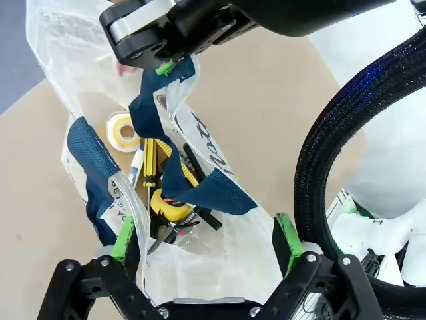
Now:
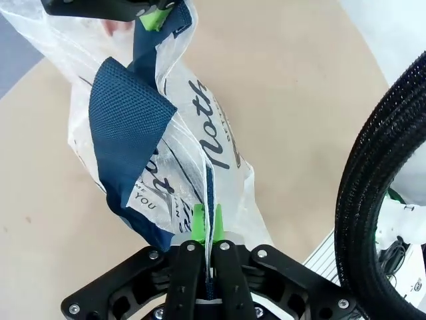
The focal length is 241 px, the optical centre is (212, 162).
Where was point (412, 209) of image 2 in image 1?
[380, 222]
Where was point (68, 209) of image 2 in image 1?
[56, 222]
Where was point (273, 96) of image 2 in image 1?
[242, 122]
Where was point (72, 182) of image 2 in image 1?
[60, 197]
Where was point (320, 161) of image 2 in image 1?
[287, 180]
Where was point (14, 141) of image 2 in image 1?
[6, 156]
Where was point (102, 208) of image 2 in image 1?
[88, 222]
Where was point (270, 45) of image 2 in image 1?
[241, 75]
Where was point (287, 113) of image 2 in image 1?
[255, 137]
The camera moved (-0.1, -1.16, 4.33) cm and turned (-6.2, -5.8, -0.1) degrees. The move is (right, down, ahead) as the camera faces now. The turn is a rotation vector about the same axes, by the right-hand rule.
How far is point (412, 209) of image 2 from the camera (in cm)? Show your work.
In image 1: (380, 222)
Lens distortion: too large to triangulate
Depth: about 49.8 cm
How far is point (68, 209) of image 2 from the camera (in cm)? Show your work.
In image 1: (56, 222)
Lens distortion: too large to triangulate
Depth: about 32.3 cm
